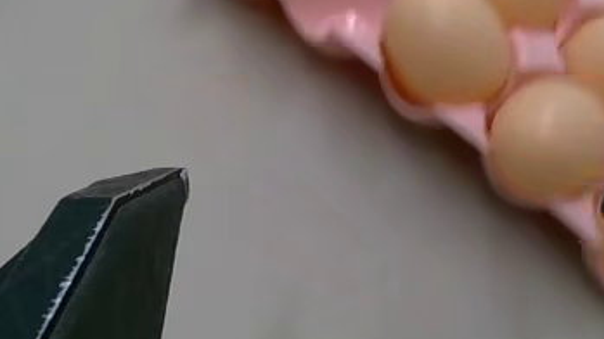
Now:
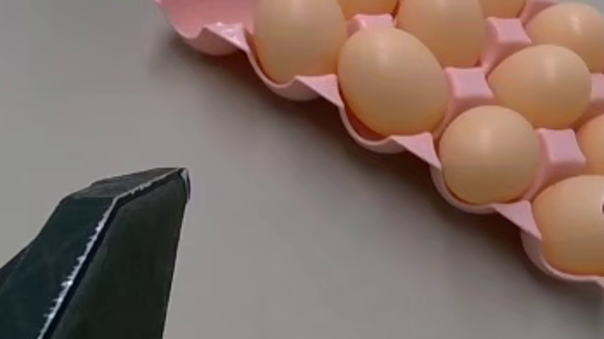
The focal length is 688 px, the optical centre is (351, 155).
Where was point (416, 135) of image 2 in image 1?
[466, 108]
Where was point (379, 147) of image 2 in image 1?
[422, 121]
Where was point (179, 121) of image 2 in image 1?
[203, 70]
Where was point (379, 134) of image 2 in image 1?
[424, 103]
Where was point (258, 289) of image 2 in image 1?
[266, 268]
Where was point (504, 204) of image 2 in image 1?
[561, 200]
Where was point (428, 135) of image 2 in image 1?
[480, 110]
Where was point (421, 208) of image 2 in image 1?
[467, 191]
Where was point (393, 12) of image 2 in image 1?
out of view
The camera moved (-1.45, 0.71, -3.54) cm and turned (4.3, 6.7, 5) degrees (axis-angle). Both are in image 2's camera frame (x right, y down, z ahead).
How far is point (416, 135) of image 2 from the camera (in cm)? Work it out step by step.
Same point in image 1: (466, 108)
Lens distortion: small
Without the rotation = (466, 108) rotated by (-4.3, -6.7, -5) degrees = (382, 154)
Disparity in x = 382 − 416 = -34 px
Pixels from centre = 382 − 351 = 31 px
Depth = (focal length × move right − pixels from centre × move ahead) ÷ disparity = (688 × (-1.45) − 31 × (-3.54)) ÷ (-34) = (-997.6 − (-109.74)) ÷ (-34) = -887.86 ÷ (-34) = 26.1 cm
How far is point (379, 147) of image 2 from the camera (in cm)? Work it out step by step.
Same point in image 1: (422, 121)
Lens distortion: small
Without the rotation = (422, 121) rotated by (-4.3, -6.7, -5) degrees = (340, 170)
Disparity in x = 340 − 379 = -39 px
Pixels from centre = 340 − 351 = -11 px
Depth = (focal length × move right − pixels from centre × move ahead) ÷ disparity = (688 × (-1.45) − (-11) × (-3.54)) ÷ (-39) = (-997.6 − 38.94) ÷ (-39) = -1036.54 ÷ (-39) = 26.6 cm
